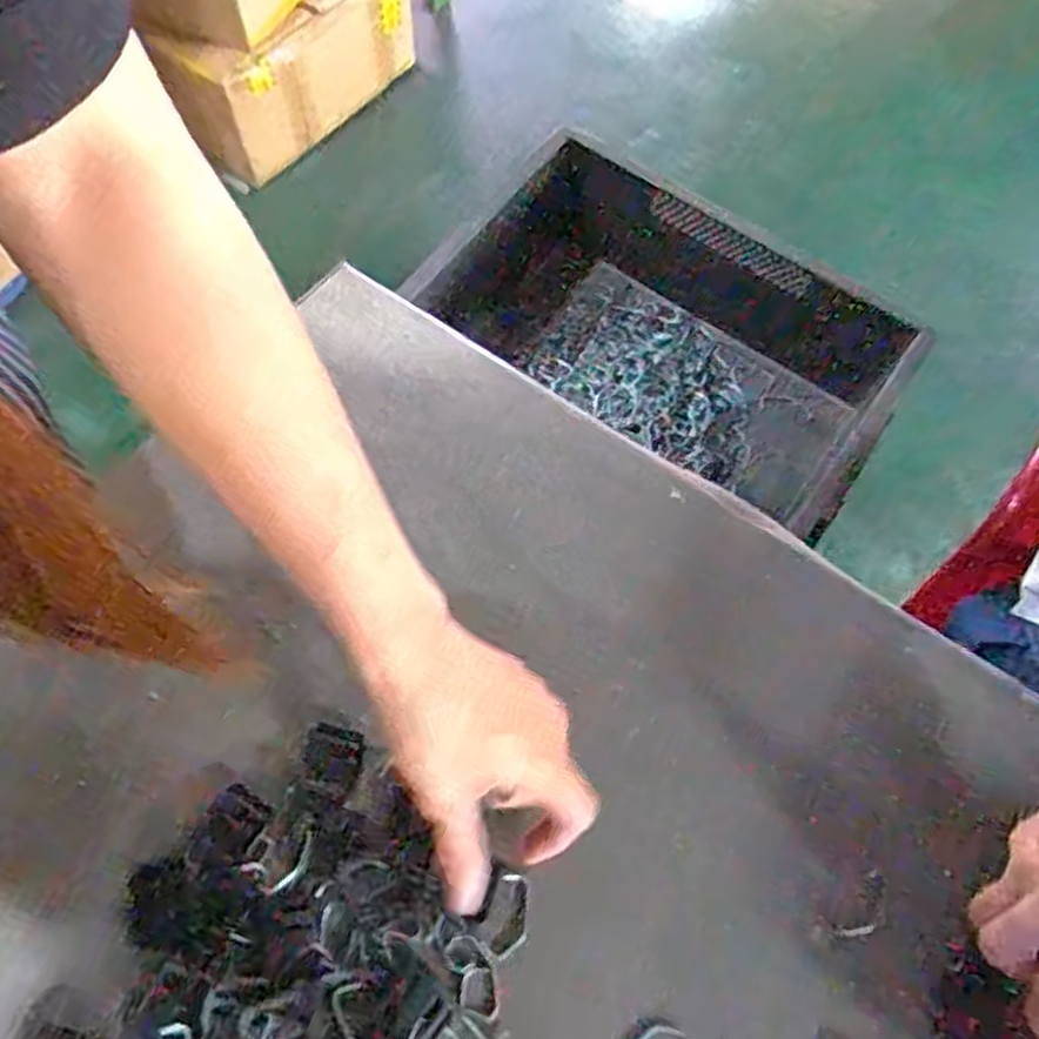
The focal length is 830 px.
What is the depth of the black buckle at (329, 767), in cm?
41.6
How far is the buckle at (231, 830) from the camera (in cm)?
39.7
